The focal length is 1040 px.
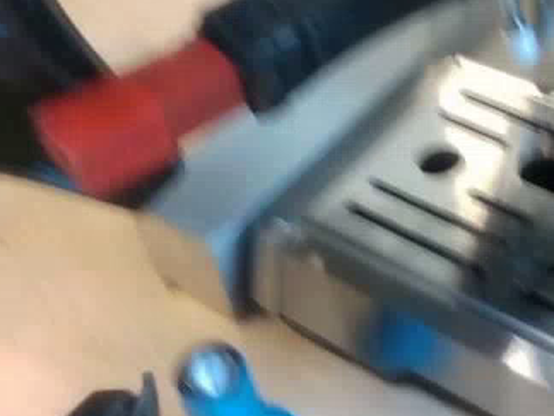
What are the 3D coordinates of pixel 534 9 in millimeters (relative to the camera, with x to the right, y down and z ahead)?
(101, -78, 406)

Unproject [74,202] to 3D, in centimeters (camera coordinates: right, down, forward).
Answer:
(-10.2, -0.2, 54.0)

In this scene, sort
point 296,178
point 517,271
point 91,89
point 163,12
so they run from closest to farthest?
point 91,89 < point 517,271 < point 296,178 < point 163,12

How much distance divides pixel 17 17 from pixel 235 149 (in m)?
0.21

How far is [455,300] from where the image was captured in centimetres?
37.5

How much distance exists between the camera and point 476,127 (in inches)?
17.32

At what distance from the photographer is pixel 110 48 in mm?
637

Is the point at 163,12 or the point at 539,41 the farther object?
the point at 163,12

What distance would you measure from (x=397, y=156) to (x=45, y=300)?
0.18 m

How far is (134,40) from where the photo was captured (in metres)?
0.64

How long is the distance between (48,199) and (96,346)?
0.352ft

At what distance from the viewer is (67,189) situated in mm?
295

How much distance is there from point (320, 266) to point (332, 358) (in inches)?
2.22

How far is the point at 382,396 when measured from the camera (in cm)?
42.0

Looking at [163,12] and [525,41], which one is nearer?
[525,41]

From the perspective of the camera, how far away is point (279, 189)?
0.44m

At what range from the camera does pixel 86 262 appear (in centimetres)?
50.7
